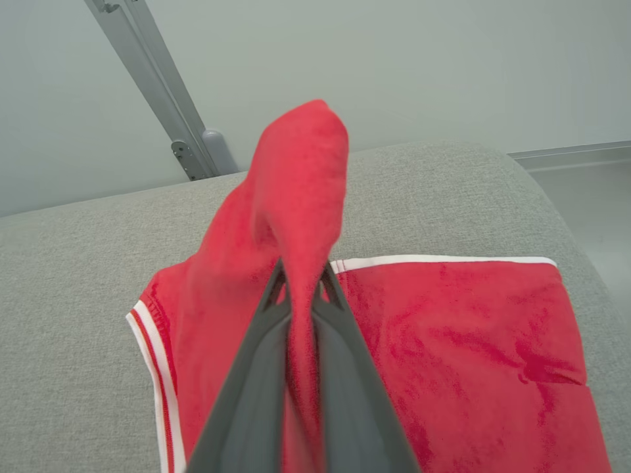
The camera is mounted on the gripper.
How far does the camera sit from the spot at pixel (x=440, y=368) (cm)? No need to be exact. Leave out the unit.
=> 19
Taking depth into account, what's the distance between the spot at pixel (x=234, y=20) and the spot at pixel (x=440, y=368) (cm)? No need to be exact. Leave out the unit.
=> 52
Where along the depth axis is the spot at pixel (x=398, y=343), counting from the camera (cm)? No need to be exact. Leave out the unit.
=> 20
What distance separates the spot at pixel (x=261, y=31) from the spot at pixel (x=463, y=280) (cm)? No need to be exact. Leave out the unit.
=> 46
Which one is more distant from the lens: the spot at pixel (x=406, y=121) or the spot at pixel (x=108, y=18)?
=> spot at pixel (x=406, y=121)
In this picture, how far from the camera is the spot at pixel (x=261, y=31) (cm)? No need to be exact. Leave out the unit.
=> 48
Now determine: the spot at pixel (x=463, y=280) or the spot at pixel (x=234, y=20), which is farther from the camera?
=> spot at pixel (x=234, y=20)
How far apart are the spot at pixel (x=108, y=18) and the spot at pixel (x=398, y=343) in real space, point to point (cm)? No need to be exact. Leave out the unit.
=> 57
